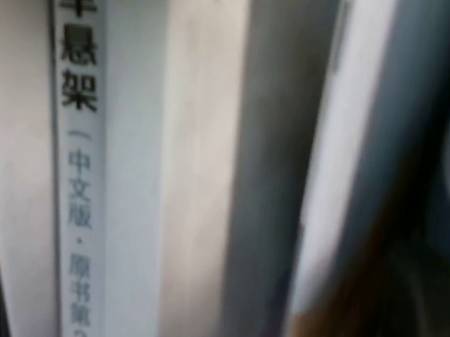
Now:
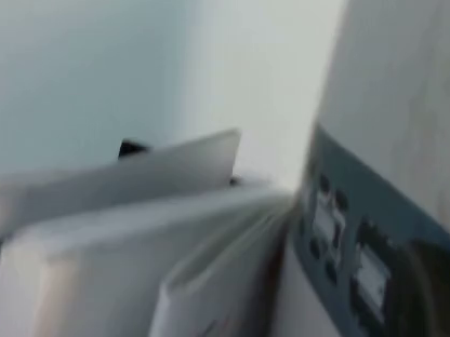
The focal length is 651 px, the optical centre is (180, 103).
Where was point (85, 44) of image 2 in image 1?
out of view
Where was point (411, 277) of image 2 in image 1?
on the gripper
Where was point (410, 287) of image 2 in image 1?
on the gripper
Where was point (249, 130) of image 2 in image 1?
out of view
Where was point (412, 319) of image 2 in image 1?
on the gripper
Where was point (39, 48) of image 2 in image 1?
out of view
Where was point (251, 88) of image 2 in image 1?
out of view
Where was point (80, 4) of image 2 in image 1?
out of view
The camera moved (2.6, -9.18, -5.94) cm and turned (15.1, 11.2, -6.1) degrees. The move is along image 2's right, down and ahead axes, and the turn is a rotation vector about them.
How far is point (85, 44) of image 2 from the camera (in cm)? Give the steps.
Match in image 1: out of view, so can't triangulate
Depth by eye ≈ 44.3 cm
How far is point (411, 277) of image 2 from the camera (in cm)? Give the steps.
Match in image 1: it moves with the camera, so can't triangulate
Depth by eye ≈ 10.2 cm
